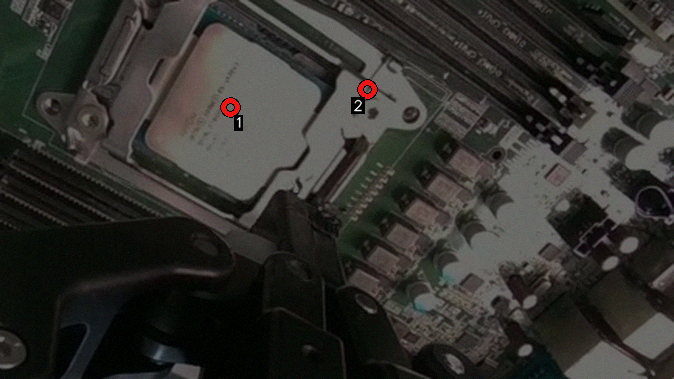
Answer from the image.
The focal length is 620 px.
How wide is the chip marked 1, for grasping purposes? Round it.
0.04 metres
